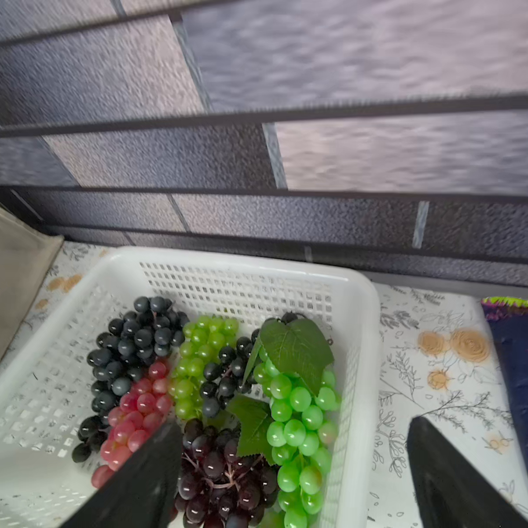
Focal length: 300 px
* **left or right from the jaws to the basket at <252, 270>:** left
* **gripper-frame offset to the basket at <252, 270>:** 4.3 cm to the left, 6.0 cm down, 22.5 cm forward
